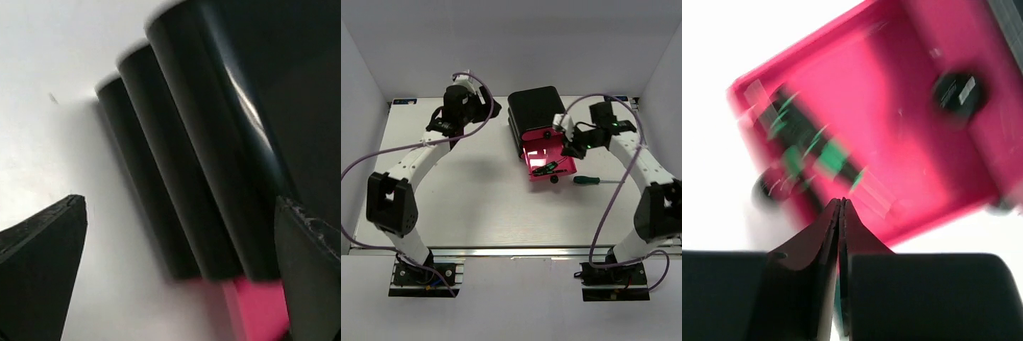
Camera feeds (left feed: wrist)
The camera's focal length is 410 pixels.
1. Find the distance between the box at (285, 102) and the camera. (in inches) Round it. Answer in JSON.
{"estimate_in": 10}
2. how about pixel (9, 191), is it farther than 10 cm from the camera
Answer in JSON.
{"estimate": true}
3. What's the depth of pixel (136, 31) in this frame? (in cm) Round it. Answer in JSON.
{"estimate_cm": 44}
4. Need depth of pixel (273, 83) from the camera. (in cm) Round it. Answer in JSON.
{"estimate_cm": 26}
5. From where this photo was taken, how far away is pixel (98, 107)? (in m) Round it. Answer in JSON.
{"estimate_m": 0.40}
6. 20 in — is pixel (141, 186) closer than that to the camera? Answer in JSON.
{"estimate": true}
